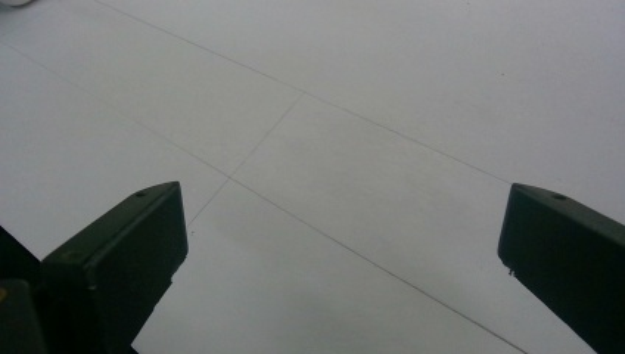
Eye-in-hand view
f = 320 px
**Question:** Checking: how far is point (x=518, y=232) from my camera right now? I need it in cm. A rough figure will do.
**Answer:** 8 centimeters

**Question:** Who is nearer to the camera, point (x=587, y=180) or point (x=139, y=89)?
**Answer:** Point (x=587, y=180)

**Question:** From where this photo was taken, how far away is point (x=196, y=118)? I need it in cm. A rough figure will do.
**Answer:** 25 centimeters

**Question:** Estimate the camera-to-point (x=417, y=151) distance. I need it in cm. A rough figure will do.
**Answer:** 22 centimeters

